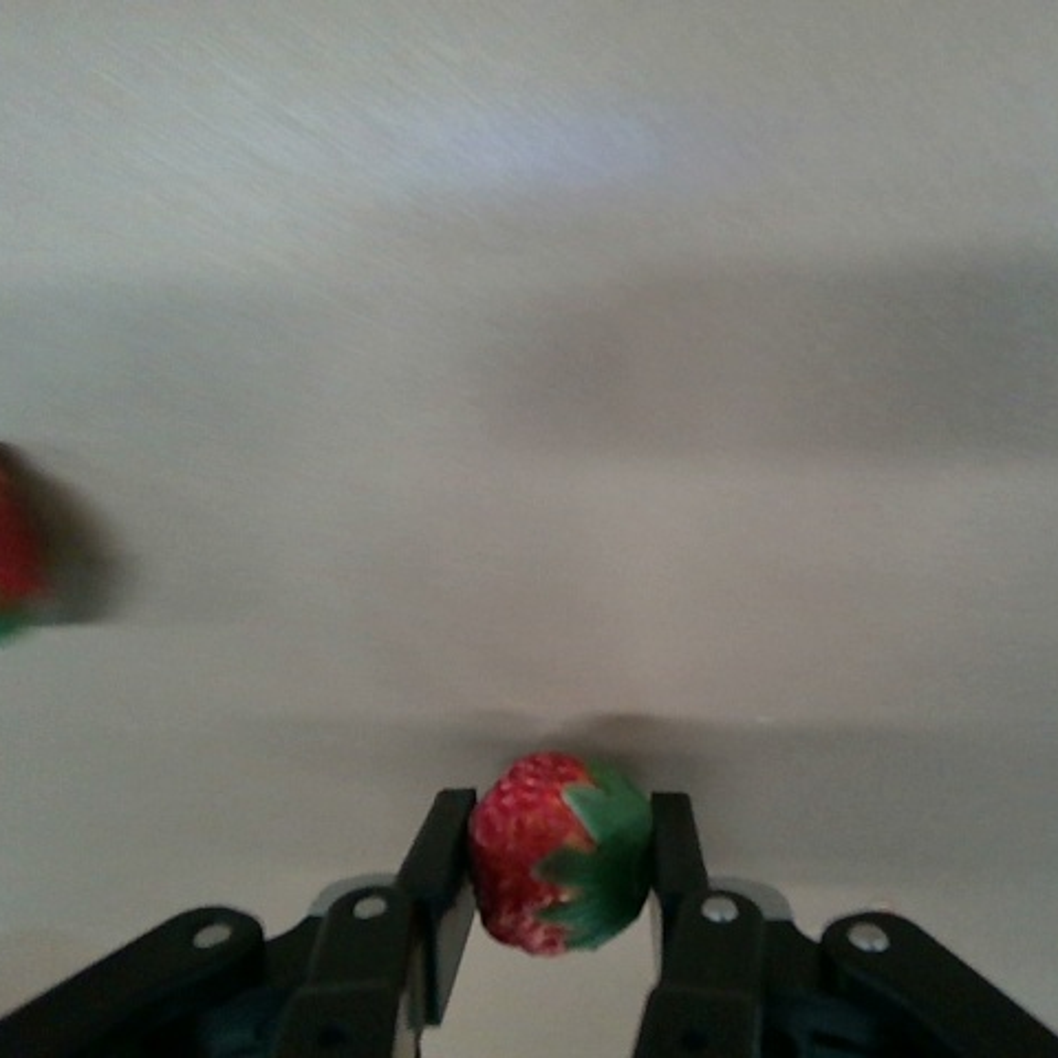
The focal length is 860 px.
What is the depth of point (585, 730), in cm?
16.4
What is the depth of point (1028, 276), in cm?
13.1
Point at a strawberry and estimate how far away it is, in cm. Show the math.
Location: (563, 827)
Edge pixels: (560, 754), (560, 953)
Apparent size = 953 - 754 = 199 px
Actual size ≈ 3.1 cm
Depth = focal length * actual size / apparent size = 860 * 3.1 / 199 = 13.4 cm
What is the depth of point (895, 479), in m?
0.143
